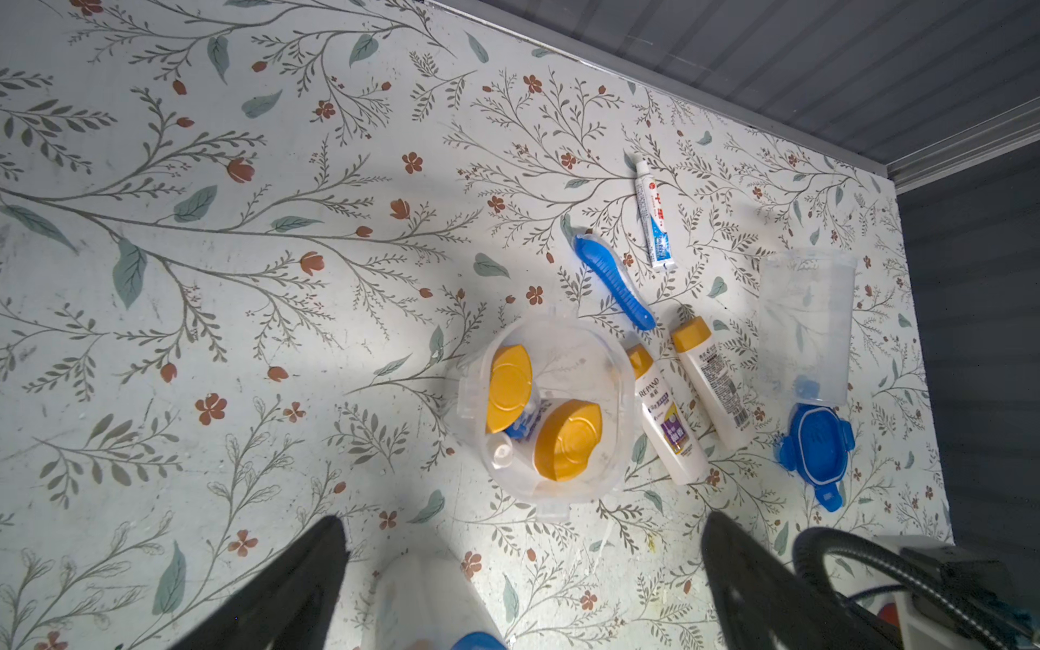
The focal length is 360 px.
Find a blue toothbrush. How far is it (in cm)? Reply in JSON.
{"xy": [597, 255], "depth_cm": 32.5}
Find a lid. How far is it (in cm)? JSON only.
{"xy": [572, 427], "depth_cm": 17.6}
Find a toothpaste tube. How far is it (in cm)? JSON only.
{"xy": [648, 199], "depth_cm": 35.7}
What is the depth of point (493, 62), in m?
0.334
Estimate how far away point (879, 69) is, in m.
0.424
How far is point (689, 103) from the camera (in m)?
0.422
